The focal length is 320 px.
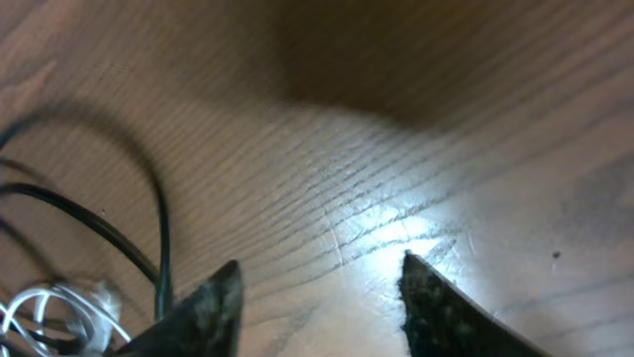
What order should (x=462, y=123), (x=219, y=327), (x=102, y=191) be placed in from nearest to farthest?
(x=219, y=327), (x=462, y=123), (x=102, y=191)

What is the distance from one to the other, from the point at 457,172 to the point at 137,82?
6.04 inches

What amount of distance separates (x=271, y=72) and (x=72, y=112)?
4.35 inches

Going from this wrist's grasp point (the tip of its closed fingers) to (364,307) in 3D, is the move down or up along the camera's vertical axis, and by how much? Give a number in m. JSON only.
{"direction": "down", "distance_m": 0.035}

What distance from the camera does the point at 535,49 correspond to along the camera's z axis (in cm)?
11.8

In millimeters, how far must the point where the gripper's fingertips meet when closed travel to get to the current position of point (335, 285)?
79

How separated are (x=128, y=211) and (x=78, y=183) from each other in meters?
0.032

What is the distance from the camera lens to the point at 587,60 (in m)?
0.117

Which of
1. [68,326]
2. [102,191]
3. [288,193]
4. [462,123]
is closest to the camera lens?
[462,123]

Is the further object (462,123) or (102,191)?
(102,191)

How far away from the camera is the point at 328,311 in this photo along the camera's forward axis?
0.579 feet

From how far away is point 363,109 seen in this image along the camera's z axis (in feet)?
0.451

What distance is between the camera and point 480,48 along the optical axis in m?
0.122

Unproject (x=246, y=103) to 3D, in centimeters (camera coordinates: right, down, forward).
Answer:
(-3.1, -3.3, 14.6)

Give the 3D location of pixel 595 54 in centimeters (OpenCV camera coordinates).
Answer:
(10.2, -4.5, 11.6)

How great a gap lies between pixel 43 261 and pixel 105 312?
0.169 feet

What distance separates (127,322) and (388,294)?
0.172 m

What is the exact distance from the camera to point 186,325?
6.1cm

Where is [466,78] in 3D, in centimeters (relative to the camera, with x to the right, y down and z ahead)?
(6.0, -3.9, 12.6)

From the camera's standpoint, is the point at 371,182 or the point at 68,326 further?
the point at 68,326

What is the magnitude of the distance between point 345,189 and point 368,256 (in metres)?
0.037

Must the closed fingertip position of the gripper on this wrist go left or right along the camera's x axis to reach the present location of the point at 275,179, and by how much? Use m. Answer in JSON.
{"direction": "left", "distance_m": 0.018}

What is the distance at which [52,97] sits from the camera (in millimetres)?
164

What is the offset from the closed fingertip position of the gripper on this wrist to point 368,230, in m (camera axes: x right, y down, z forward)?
(0.026, -0.009, 0.061)

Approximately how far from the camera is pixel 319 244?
0.536 ft

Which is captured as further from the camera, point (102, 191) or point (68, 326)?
point (68, 326)

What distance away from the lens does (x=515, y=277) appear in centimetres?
14.9
